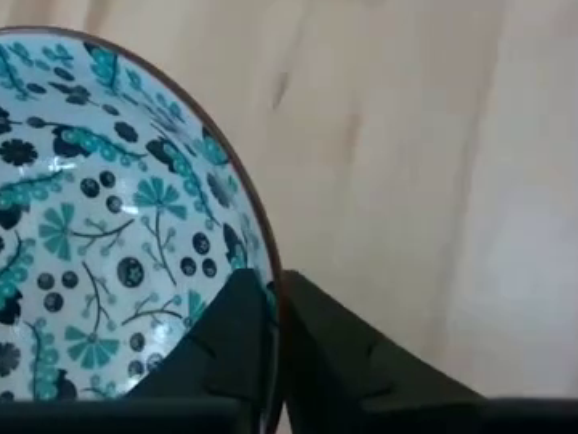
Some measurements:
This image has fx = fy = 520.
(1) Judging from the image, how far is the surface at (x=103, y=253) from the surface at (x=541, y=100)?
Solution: 16.5 centimetres.
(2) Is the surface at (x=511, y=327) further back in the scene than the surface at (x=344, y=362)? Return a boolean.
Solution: True
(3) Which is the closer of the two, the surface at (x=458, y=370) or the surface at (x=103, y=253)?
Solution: The surface at (x=103, y=253).
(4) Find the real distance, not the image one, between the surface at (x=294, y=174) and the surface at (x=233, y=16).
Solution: 7.6 centimetres.
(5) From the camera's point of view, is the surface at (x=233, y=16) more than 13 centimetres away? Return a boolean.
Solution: True
